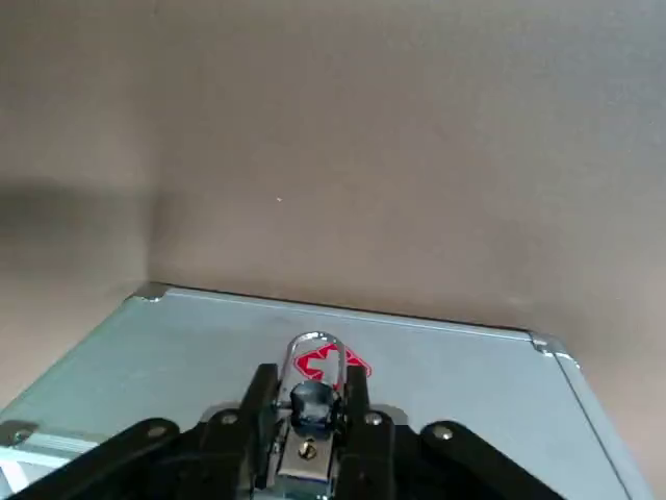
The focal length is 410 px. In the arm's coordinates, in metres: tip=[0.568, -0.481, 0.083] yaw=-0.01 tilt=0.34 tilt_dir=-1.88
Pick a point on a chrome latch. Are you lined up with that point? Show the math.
Chrome latch: at (307, 450)
Spot straight below the gripper: (313, 386)
Error right in the image: about 0.004 m
Error up in the image: about 0.004 m
Image right, in the arm's axes = (cos(yaw), sin(yaw)) = (cos(-0.01), sin(-0.01)) = (1.000, -0.010)
Image up, in the arm's axes = (-sin(yaw), cos(yaw)) = (0.010, 1.000)
Move = error right * image right + error up * image up = 0.004 * (1.000, -0.010) + 0.004 * (0.010, 1.000) = (0.004, 0.004) m
New position = tip + move = (0.568, -0.481) + (0.004, 0.004) = (0.572, -0.477) m
Distance to move = sqrt(0.004^2 + 0.004^2) = 0.006 m
Lined up (within 0.02 m)? 0.006 < 0.02, so yes
